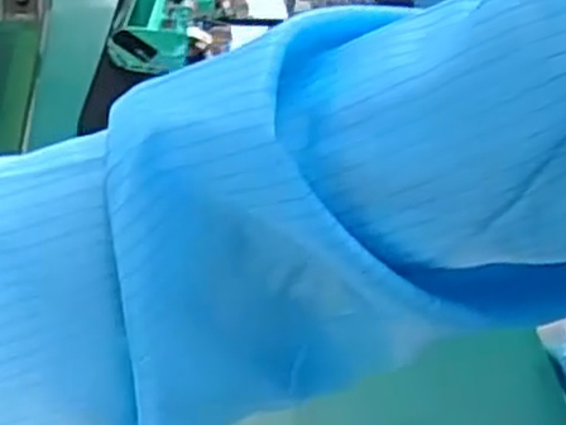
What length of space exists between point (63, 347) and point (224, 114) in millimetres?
87

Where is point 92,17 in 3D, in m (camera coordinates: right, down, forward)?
(-0.168, -0.173, 0.752)

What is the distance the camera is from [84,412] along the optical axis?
273mm

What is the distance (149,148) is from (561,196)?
0.363 feet

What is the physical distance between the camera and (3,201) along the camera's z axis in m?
0.243

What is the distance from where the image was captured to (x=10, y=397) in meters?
0.254

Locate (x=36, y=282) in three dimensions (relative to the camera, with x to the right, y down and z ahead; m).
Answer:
(-0.072, 0.020, 0.247)

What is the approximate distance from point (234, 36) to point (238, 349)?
435 millimetres

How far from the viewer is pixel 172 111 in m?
0.238

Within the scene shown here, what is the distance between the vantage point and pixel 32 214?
0.244m

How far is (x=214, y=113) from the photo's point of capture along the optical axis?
0.765ft

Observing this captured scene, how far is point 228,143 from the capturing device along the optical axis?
0.230 m

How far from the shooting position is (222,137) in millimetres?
230

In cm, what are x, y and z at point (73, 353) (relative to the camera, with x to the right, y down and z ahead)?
(-6.4, 4.3, 26.0)

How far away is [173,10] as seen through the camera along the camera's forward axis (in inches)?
24.93

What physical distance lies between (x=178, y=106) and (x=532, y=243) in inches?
4.12

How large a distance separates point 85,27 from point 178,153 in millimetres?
559

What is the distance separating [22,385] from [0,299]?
1.12 inches
